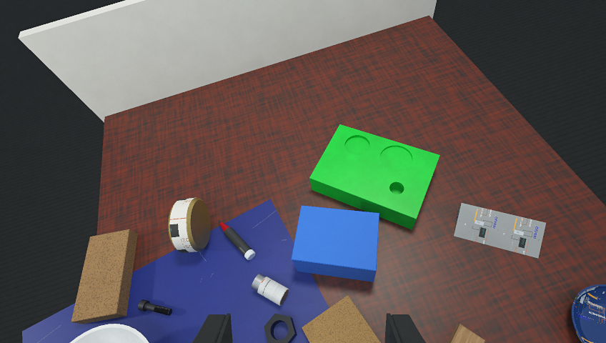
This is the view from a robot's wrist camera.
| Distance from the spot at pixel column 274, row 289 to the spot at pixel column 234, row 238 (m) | 0.110 metres |
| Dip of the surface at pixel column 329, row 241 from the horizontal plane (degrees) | 0° |
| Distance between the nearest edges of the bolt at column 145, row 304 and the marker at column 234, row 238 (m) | 0.128 metres |
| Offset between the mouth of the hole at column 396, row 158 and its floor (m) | 0.004 metres |
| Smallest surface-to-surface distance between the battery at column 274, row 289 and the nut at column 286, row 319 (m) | 0.012 metres |
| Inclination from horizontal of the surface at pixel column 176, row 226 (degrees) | 24° |
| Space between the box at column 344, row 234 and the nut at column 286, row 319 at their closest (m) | 0.066 metres |
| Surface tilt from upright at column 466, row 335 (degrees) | 90° |
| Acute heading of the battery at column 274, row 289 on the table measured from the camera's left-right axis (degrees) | 29° |
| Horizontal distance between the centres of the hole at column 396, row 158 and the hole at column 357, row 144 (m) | 0.069 metres |
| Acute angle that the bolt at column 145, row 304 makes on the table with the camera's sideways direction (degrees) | 13° |
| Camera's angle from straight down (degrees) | 32° |
